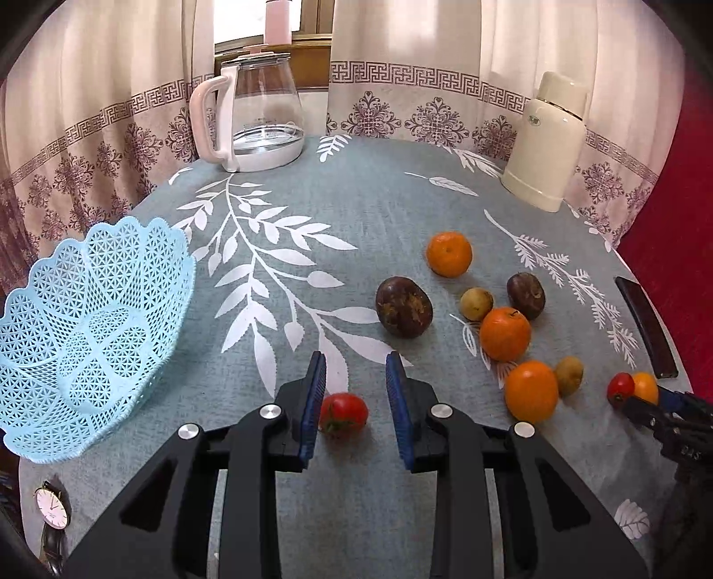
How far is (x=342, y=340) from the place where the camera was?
0.592 ft

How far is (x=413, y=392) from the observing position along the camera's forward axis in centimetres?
8.9

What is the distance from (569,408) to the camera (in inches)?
5.61

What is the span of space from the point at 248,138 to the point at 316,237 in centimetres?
26.2

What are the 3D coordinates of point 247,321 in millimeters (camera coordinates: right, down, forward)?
(-75, 21, 184)

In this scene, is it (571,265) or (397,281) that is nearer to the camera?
(397,281)

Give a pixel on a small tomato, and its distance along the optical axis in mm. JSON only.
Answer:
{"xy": [343, 413], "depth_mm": 124}

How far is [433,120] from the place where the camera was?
1.673ft

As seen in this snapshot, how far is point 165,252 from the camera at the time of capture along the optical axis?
0.591 ft

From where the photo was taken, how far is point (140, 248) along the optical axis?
0.18 m

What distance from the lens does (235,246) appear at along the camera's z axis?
24.1 cm

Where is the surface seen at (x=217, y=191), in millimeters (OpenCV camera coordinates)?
(-179, -132, 312)

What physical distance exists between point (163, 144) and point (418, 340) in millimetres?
674

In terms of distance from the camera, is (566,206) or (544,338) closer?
(544,338)

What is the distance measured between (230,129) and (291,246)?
24.0 centimetres

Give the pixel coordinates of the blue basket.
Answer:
(89,339)

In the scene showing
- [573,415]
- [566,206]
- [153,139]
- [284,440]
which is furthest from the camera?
[153,139]

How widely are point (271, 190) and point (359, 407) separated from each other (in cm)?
28.2

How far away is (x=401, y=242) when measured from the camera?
260 mm
